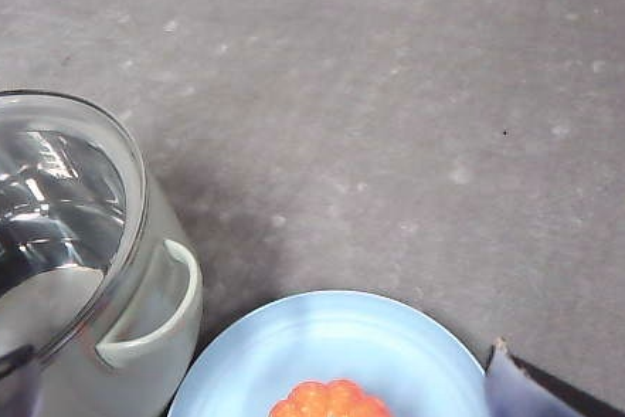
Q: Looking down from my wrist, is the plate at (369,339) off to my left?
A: No
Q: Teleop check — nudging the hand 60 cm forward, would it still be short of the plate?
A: No
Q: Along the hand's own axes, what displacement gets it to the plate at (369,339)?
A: 6.9 cm to the right, 14.0 cm down, 25.1 cm forward
